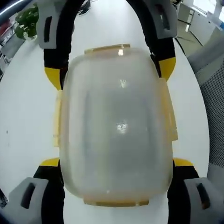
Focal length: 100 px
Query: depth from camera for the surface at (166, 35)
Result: About 6.5 cm.
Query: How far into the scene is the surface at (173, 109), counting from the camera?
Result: About 14.5 cm.
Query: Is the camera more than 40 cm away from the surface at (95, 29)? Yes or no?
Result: No.
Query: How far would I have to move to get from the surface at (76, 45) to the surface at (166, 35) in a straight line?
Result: About 25.9 cm.
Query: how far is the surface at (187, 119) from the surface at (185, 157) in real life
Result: About 6.8 cm.
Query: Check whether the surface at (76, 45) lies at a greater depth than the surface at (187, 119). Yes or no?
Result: Yes.
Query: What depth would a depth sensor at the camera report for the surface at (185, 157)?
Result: About 11.9 cm.
